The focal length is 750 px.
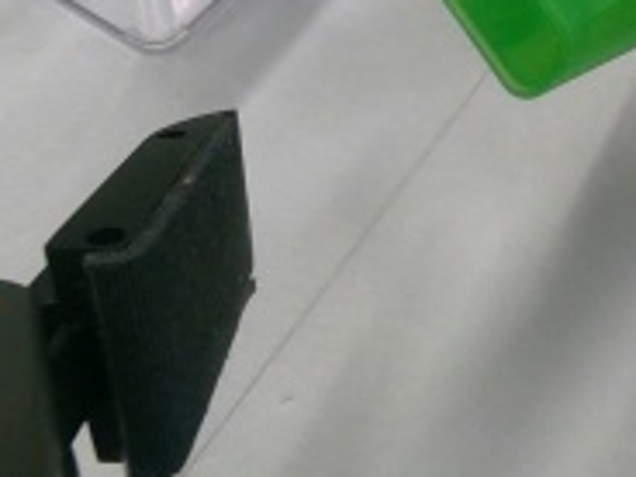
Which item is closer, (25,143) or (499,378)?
(499,378)

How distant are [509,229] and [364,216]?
0.038 m

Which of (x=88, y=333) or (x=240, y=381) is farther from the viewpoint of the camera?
(x=240, y=381)

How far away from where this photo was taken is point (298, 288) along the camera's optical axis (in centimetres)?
18.0

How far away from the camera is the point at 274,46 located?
213mm

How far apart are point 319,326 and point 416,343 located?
0.023m

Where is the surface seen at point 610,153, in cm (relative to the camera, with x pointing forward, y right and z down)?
(20.1, 8.2, -2.4)

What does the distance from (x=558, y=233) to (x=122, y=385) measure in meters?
0.135

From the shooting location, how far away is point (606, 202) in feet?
0.637

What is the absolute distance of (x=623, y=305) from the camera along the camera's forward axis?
0.180 metres

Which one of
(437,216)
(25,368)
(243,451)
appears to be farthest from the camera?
(437,216)

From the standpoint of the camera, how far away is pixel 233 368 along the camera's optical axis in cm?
17.1

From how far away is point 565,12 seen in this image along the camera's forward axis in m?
0.093

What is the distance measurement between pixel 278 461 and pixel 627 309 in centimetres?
9.2

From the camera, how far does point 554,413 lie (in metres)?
0.167

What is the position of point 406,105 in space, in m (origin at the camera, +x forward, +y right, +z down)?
(0.205, 0.025, -0.037)

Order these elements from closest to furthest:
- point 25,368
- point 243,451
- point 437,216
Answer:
point 25,368 → point 243,451 → point 437,216

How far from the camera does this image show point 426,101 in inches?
8.14

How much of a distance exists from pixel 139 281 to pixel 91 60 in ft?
0.474

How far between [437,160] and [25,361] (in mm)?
142

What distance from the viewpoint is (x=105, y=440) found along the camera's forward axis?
0.285 feet

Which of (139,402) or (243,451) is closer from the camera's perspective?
(139,402)

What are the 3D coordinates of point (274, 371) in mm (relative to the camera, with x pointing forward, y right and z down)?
(170, -9, 30)
